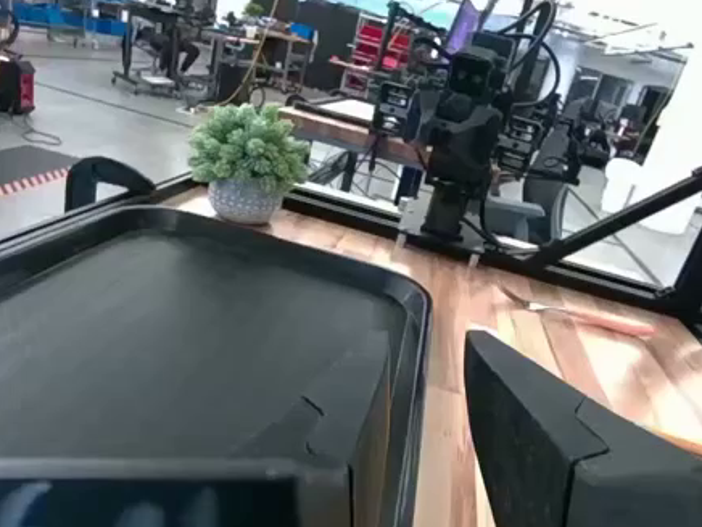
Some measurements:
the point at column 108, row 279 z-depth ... 18in
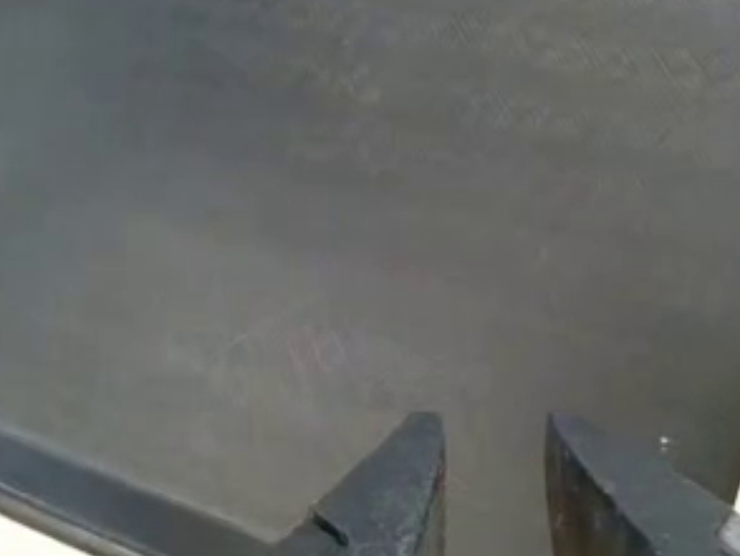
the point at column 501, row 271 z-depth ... 11in
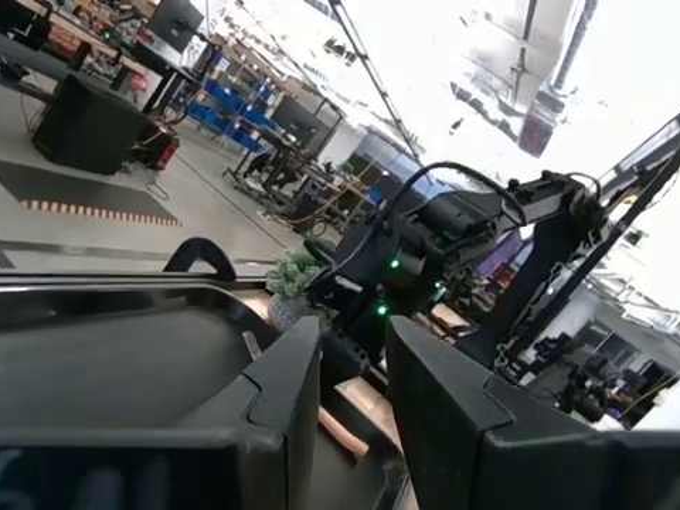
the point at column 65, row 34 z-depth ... 128in
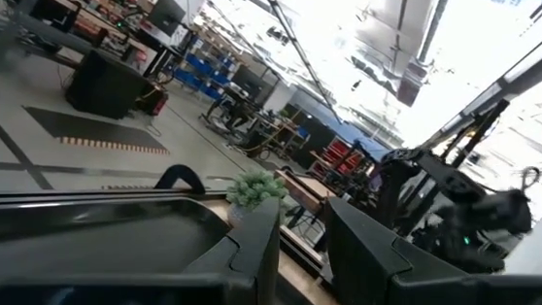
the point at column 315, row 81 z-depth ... 200in
